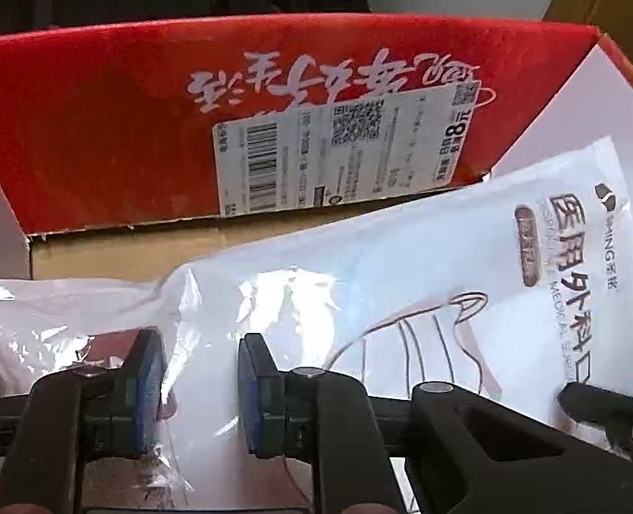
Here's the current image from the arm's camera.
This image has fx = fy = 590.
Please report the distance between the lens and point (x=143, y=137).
Point (x=143, y=137) sits about 22.6 centimetres away.

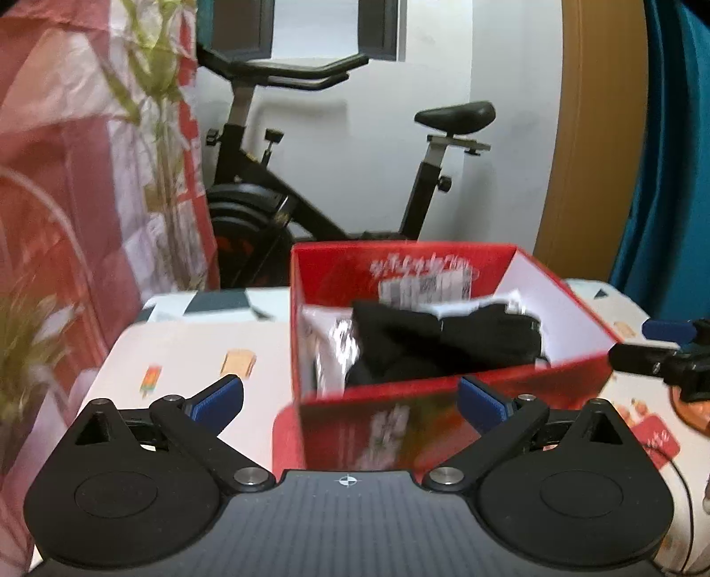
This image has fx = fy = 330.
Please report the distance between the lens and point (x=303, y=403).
Point (x=303, y=403) sits about 19.1 centimetres away.

